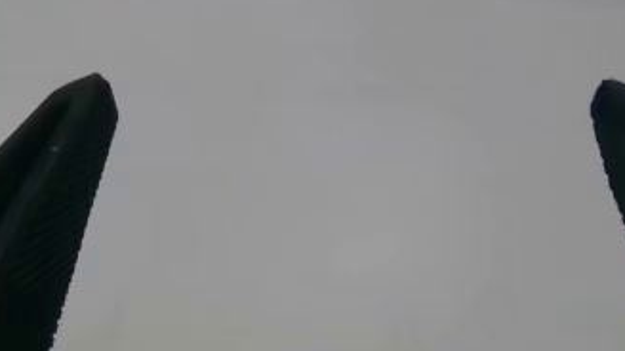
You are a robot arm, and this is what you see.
- How far back from the lens is the spot at (x=210, y=102), in cm? Digits only.
= 32.7
- How far back from the lens is the spot at (x=140, y=113), in cm? Digits only.
= 31.6
- Out of the spot at (x=484, y=130) and the spot at (x=597, y=313), which is closer in?
= spot at (x=597, y=313)
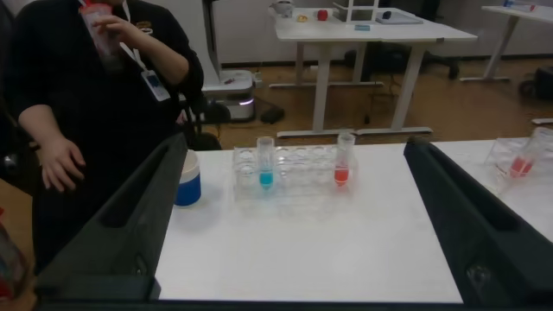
- How far back from the lens is the spot at (x=537, y=117), in cm? Digits only.
= 230.8
- How far back from the lens is the spot at (x=194, y=255), in cm? Digits only.
= 44.4
- Out of the spot at (x=495, y=134) and the spot at (x=489, y=15), which is closer in?
= spot at (x=495, y=134)
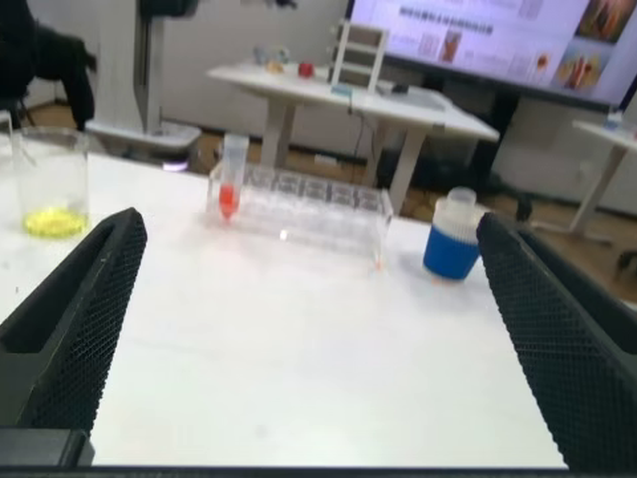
- How far back from the lens is the spot at (x=567, y=226), in cm? Digits only.
= 325.9
- How far back from the lens is the spot at (x=162, y=177), in cm? Digits only.
= 68.0
- Out of the spot at (x=366, y=379) and the spot at (x=77, y=210), which is closer in?
= spot at (x=366, y=379)
